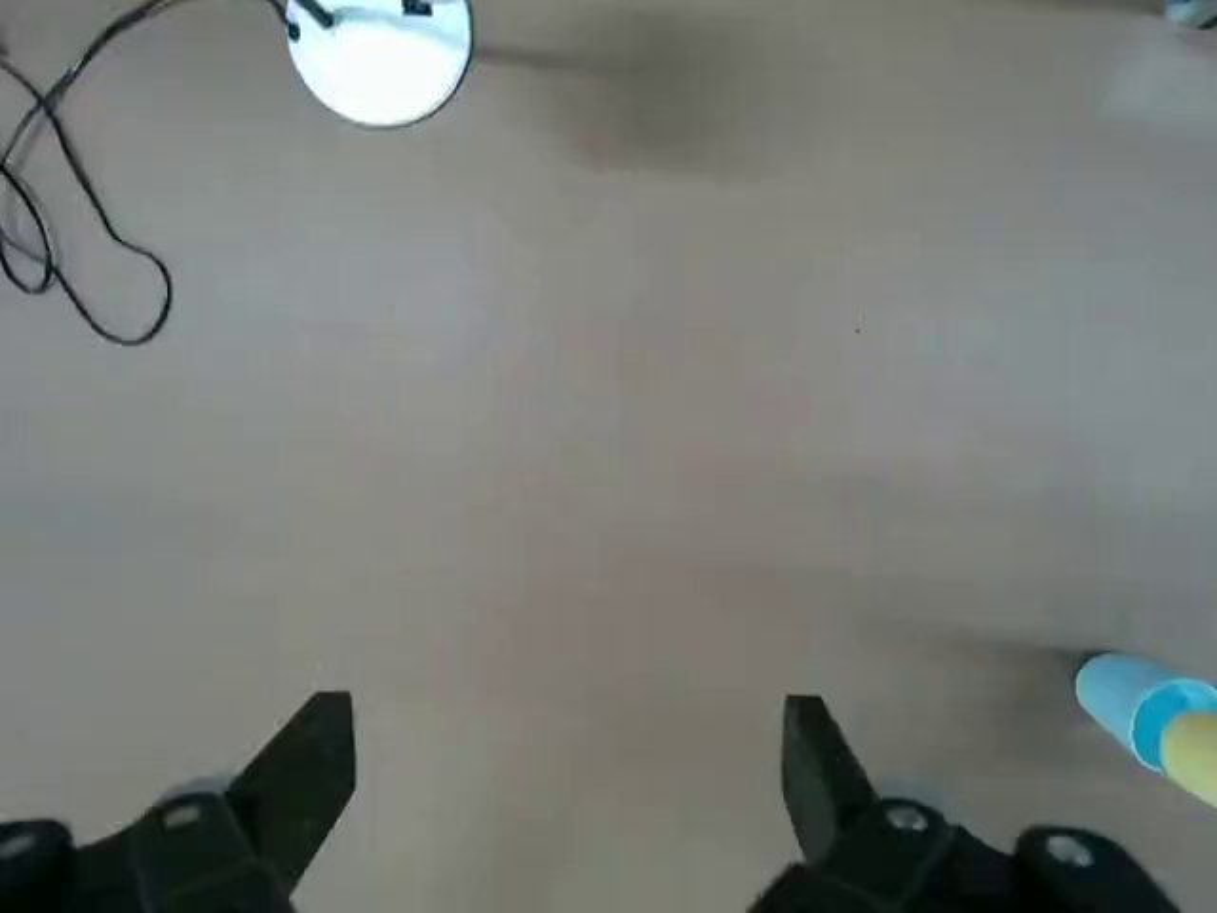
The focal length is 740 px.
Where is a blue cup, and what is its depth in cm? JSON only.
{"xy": [1134, 695], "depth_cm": 54.1}
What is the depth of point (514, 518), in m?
0.607
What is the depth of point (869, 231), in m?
0.580
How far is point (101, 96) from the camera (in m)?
0.571
